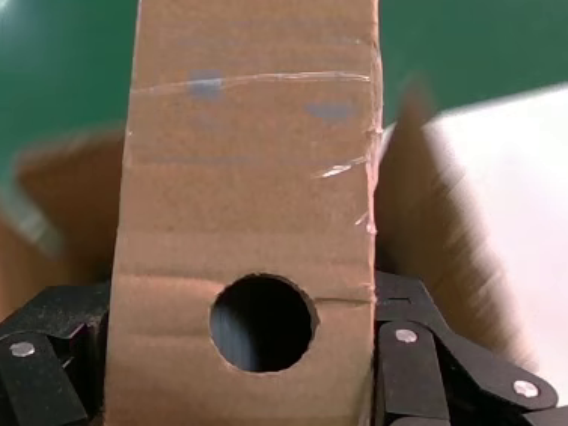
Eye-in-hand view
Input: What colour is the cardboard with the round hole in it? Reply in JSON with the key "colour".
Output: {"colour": "brown"}
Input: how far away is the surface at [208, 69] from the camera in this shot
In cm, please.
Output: 13.9
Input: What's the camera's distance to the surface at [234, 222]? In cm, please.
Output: 13.2
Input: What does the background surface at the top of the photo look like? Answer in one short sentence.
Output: It is a plain, smooth green surface.
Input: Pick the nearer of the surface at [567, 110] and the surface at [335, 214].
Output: surface at [335, 214]
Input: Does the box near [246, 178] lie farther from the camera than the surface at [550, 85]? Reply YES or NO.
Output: NO
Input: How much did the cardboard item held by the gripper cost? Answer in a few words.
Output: Can't tell from the photo.
